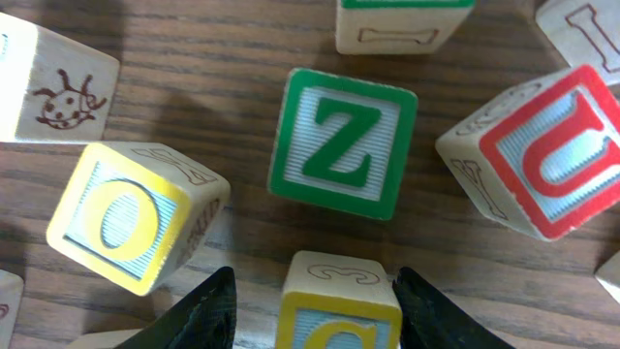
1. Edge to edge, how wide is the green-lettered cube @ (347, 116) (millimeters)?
Approximately 29 mm.
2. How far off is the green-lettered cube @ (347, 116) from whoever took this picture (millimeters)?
71 mm, roughly.
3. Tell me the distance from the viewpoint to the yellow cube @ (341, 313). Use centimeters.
7.3 cm from the camera.
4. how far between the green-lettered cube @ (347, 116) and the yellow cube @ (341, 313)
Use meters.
It's about 0.045 m.
